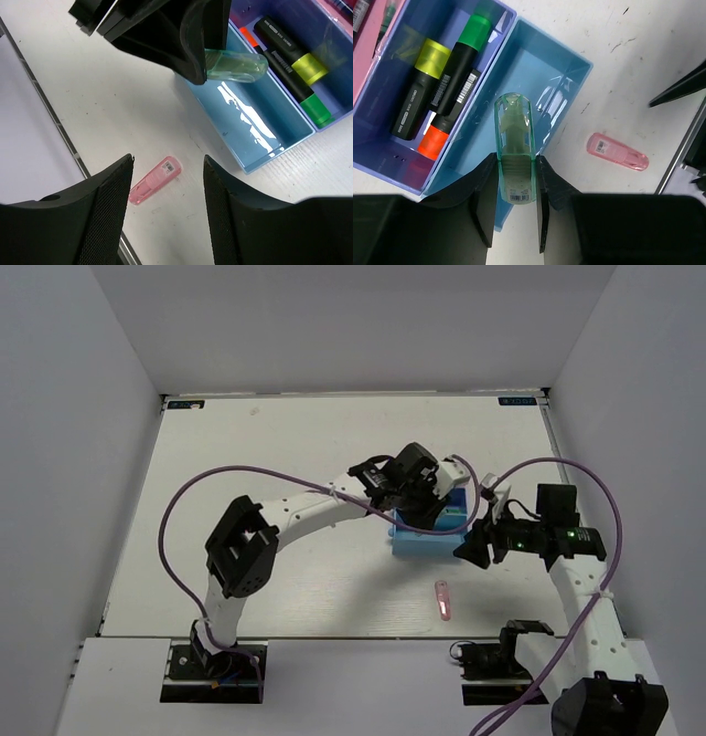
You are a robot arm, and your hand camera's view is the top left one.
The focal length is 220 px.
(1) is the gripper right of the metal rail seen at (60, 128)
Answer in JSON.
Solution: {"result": true}
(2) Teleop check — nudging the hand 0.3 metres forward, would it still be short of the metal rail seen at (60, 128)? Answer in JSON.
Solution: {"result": false}
